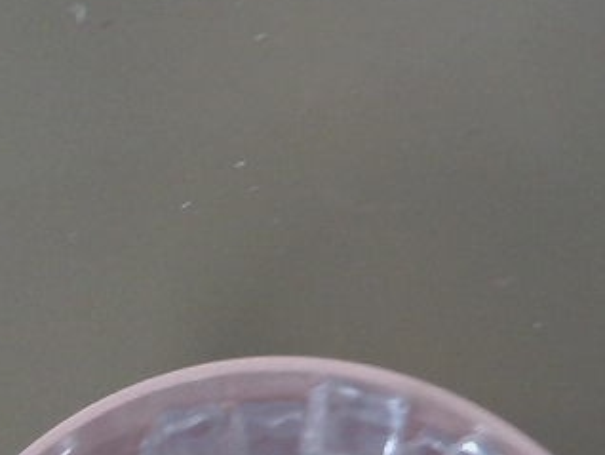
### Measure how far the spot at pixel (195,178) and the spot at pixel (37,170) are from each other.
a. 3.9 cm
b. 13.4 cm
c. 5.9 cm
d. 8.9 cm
c

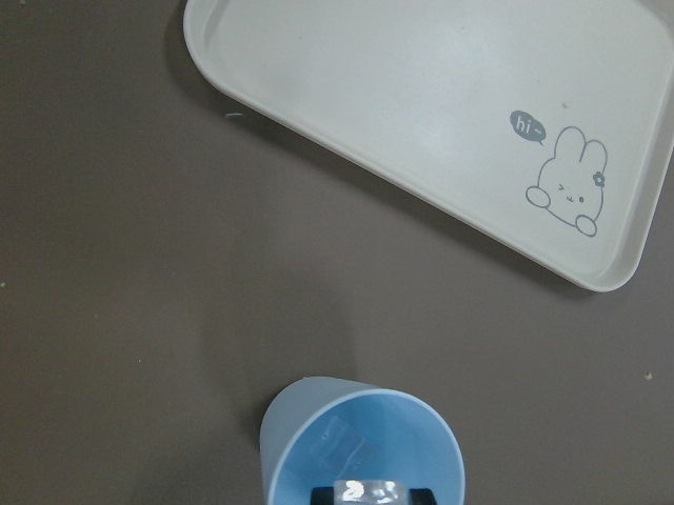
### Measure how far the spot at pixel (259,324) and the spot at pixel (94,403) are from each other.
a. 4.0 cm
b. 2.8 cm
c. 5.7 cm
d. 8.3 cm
d

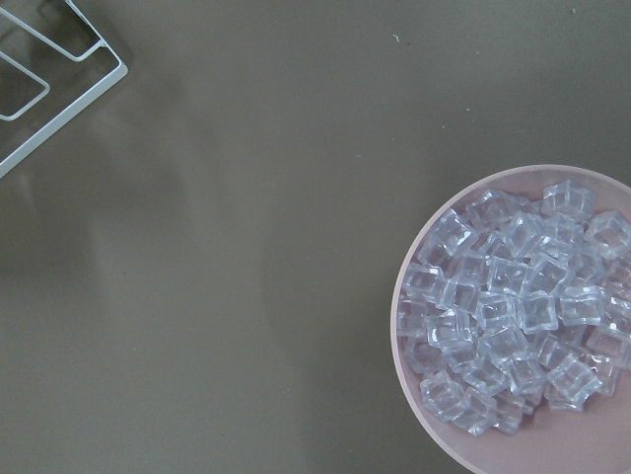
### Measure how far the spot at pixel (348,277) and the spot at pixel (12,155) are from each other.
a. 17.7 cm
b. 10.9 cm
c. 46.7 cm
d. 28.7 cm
d

